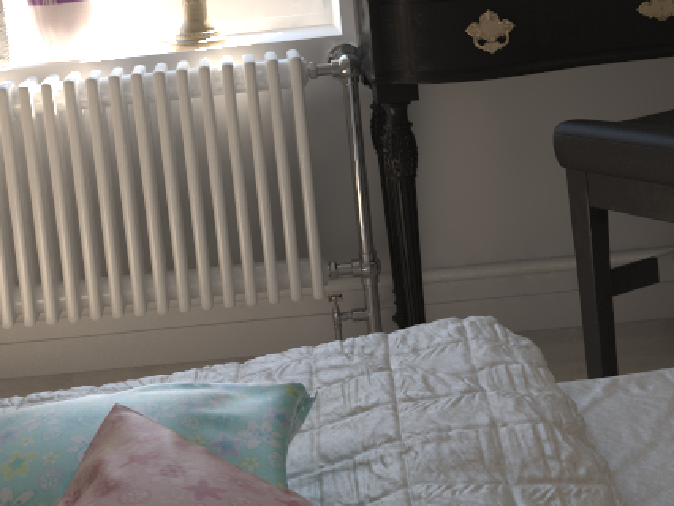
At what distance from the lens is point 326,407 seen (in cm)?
139

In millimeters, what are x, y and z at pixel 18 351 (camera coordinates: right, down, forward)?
(-714, 225, 3146)

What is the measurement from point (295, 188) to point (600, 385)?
1.64 metres

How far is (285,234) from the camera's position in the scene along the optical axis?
297 centimetres

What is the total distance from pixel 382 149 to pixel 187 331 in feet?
1.97

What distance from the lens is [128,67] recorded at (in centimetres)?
302

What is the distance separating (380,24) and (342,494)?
1.60m

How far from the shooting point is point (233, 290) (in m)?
3.00

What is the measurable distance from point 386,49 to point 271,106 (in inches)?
12.6

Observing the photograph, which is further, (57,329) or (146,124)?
(57,329)

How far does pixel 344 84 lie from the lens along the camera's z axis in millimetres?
2961

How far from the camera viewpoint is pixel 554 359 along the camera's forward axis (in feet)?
9.97

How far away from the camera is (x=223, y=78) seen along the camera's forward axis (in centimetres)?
288

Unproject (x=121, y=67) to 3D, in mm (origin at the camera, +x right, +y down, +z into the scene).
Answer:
(-469, -401, 3015)

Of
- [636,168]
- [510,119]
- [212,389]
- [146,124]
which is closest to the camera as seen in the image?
[212,389]

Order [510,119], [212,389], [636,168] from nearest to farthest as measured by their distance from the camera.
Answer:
[212,389]
[636,168]
[510,119]

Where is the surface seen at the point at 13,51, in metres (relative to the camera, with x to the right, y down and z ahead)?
(-0.77, -0.47, 3.25)

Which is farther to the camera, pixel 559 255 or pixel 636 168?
pixel 559 255

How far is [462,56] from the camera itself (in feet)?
8.66

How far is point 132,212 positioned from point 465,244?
751 mm

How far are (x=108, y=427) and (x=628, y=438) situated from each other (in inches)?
22.7

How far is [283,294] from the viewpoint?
3156mm

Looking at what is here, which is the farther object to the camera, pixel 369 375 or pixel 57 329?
pixel 57 329
